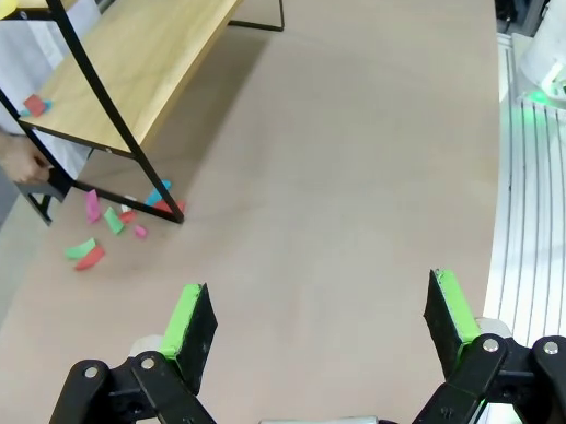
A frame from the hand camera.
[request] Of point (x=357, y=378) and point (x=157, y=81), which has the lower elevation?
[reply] point (x=357, y=378)
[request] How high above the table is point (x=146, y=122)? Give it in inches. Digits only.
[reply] 6.3
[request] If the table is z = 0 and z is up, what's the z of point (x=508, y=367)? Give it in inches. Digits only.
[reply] 14.0
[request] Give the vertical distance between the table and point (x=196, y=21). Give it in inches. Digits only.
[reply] 6.4
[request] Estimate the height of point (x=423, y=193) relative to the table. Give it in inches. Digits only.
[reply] 0.0
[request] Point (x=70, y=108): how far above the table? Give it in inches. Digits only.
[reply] 6.4
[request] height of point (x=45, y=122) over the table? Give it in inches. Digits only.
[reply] 6.3
